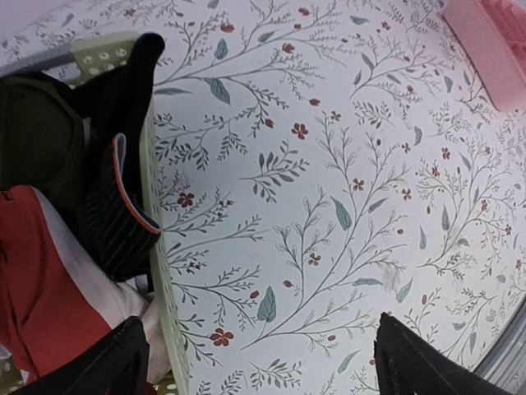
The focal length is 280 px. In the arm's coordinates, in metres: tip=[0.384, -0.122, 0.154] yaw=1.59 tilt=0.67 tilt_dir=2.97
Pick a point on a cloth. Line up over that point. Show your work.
Cloth: at (59, 302)
Going straight down, the gripper lands at: (237, 288)
Gap right in the picture ≈ -0.126 m
Gap up in the picture ≈ -0.010 m
Picture right, in the arm's axes = (cos(yaw), sin(yaw)) = (cos(1.59), sin(1.59)) = (-0.019, 1.000)
Picture up, in the arm's axes = (-sin(yaw), cos(yaw)) = (-1.000, -0.019)
Move = gap right * picture right + gap up * picture up = -0.126 * (-0.019, 1.000) + (-0.010) * (-1.000, -0.019) = (0.012, -0.126) m
New position = tip + move = (0.384, -0.122) + (0.012, -0.126) = (0.396, -0.248) m
Distance to move = sqrt(0.012^2 + (-0.126)^2) = 0.127 m
Lined up before moving (within 0.02 m)? 0.127 >= 0.02, so no
